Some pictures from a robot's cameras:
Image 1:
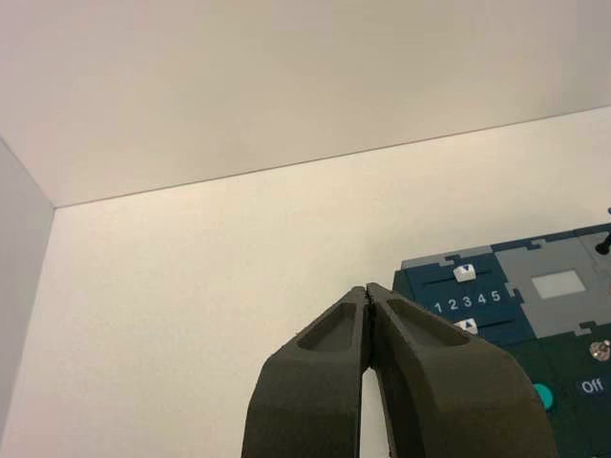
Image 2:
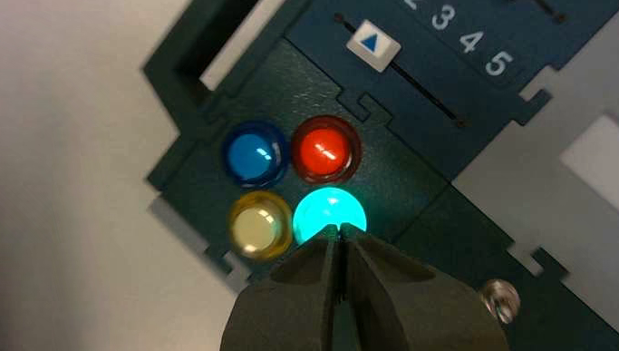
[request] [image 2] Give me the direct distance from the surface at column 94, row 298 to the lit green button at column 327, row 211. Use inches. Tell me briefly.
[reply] Around 9.5 in, point to point.
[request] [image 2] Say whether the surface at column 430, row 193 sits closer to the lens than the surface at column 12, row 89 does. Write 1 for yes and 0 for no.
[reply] 1
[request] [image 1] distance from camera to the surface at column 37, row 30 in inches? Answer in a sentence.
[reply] It's 17.7 in away.
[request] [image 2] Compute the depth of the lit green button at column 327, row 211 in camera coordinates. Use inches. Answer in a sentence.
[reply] The camera is 6.7 in from the lit green button at column 327, row 211.
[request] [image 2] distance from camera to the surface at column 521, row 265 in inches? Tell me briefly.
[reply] Approximately 6.4 in.
